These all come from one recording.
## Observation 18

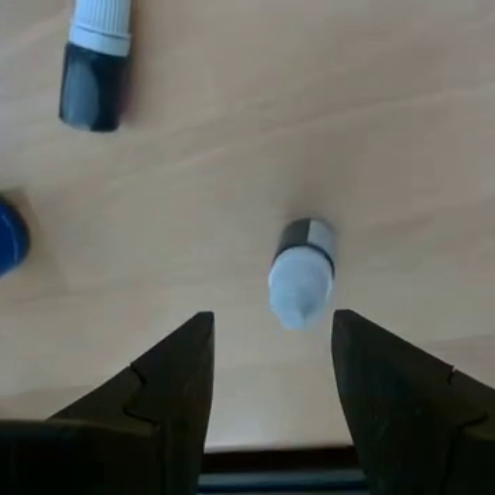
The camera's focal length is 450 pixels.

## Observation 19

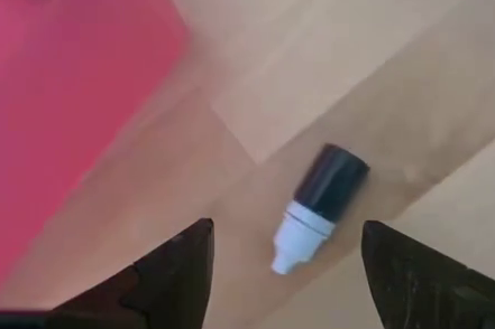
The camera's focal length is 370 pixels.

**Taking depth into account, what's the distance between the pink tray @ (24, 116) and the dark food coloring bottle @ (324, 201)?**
0.164 m

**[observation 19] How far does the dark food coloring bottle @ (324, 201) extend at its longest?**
0.052 m

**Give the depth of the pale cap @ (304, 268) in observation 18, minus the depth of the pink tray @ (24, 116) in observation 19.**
-0.059 m

